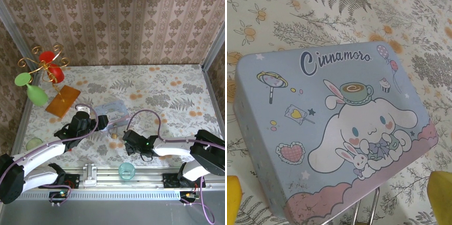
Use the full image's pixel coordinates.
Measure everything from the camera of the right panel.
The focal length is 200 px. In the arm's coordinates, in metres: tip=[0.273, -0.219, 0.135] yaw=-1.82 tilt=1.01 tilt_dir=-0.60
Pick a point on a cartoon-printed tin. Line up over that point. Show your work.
Cartoon-printed tin: pixel (333, 130)
Where the gripper would land: (300, 191)
Error right in the image ~ 0.024 m
Error up in the image ~ 0.045 m
Image right, in the arm's axes = (cos(yaw), sin(yaw)) = (cos(-1.82), sin(-1.82)) = (-0.247, -0.969)
Image up, in the arm's axes = (-sin(yaw), cos(yaw)) = (0.969, -0.247)
Move = error right * image right + error up * image up = 0.024 * (-0.247, -0.969) + 0.045 * (0.969, -0.247) = (0.038, -0.034) m
Target = tip + move = (0.273, -0.219) + (0.038, -0.034) = (0.311, -0.253) m
Length of the move = sqrt(0.038**2 + (-0.034)**2) = 0.051 m
Lined up before moving (within 0.02 m)? 0.051 >= 0.02, so no
